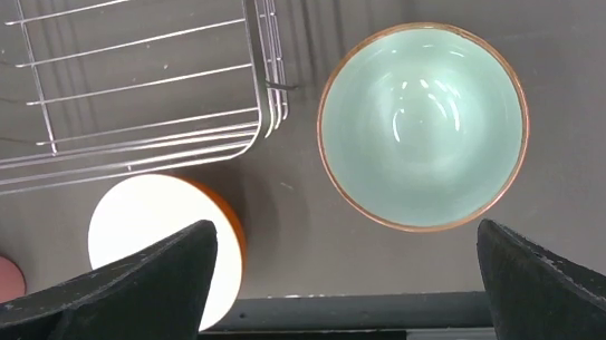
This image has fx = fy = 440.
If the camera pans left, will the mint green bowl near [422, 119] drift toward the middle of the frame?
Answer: no
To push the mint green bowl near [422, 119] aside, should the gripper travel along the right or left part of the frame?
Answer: right
